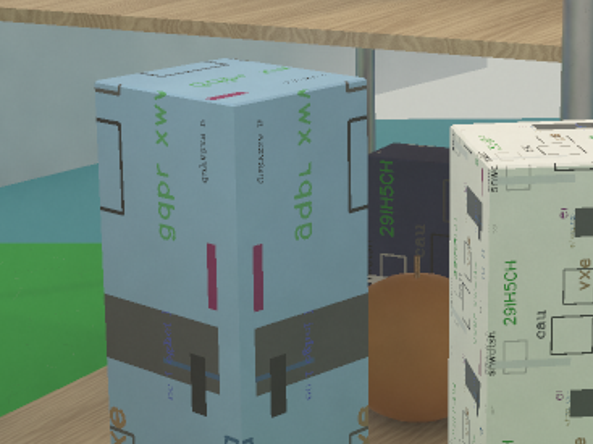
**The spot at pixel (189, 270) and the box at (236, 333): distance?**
2.9 cm

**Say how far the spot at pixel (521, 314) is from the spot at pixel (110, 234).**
20.2 cm

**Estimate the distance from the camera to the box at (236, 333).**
61.6 cm

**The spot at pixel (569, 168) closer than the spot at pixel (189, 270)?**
yes

